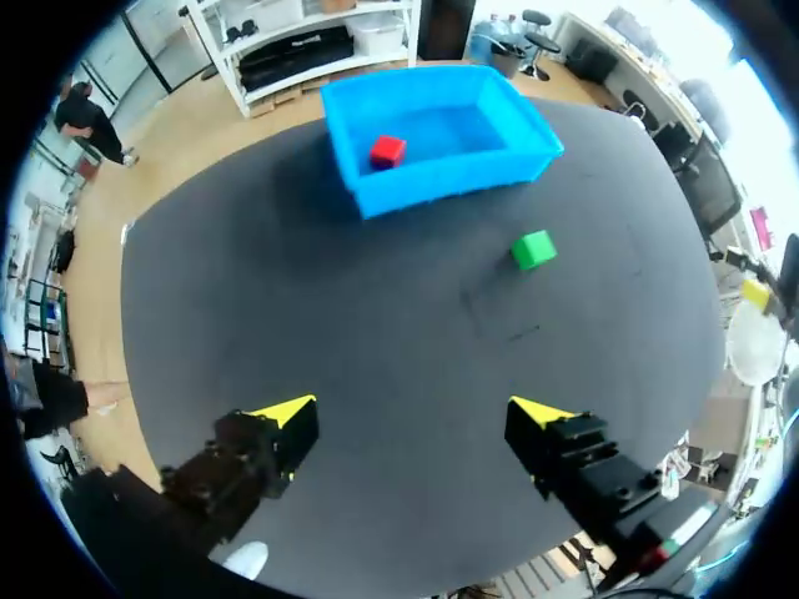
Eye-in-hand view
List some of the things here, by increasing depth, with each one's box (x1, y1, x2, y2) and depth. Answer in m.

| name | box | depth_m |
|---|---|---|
| green cube | [511, 231, 557, 270] | 0.232 |
| red cube | [370, 135, 406, 168] | 0.236 |
| blue plastic bin | [321, 66, 563, 218] | 0.284 |

